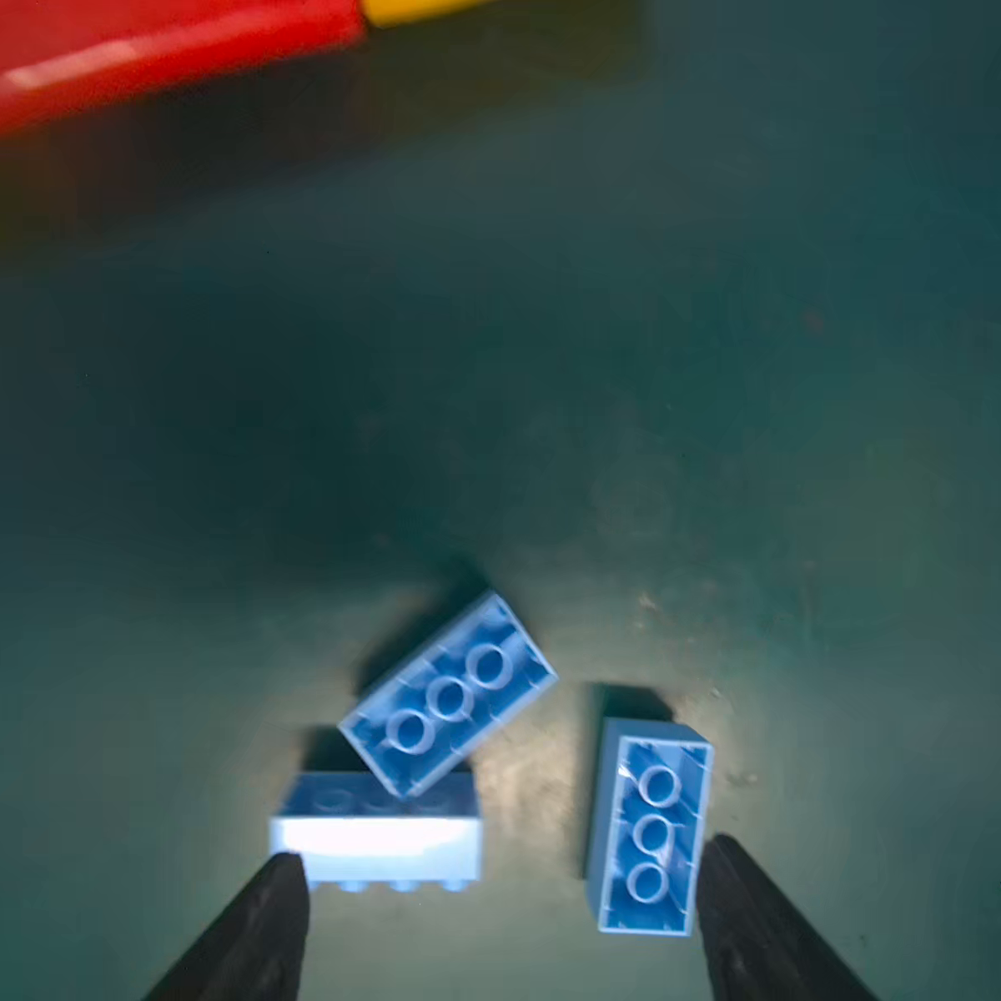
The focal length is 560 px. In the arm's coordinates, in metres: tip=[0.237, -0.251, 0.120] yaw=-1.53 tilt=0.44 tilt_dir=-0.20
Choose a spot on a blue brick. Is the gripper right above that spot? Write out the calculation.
Blue brick: at (478, 672)
Where the gripper would land: (459, 679)
Offset right in the picture ~ 0.006 m
Offset up in the picture ~ 0.002 m
Picture right, in the arm's axes = (cos(yaw), sin(yaw)) = (cos(-1.53), sin(-1.53)) = (0.041, -0.999)
Picture up, in the arm's axes = (-sin(yaw), cos(yaw)) = (0.999, 0.041)
Move = offset right * picture right + offset up * picture up = 0.006 * (0.041, -0.999) + 0.002 * (0.999, 0.041) = (0.002, -0.006) m
Target = tip + move = (0.237, -0.251) + (0.002, -0.006) = (0.239, -0.257) m
Distance to move = sqrt(0.002**2 + (-0.006)**2) = 0.006 m
Lined up (within 0.02 m)? 0.006 < 0.02, so yes
